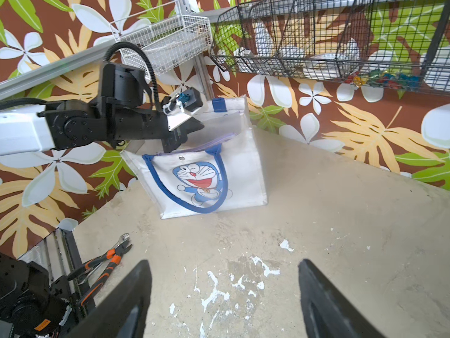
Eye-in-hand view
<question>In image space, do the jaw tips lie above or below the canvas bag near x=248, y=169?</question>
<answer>below</answer>
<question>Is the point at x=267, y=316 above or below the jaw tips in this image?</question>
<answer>below</answer>
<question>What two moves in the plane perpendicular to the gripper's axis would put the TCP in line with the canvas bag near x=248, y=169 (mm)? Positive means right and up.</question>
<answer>[+56, -161]</answer>
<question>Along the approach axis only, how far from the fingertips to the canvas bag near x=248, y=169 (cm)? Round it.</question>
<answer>36</answer>
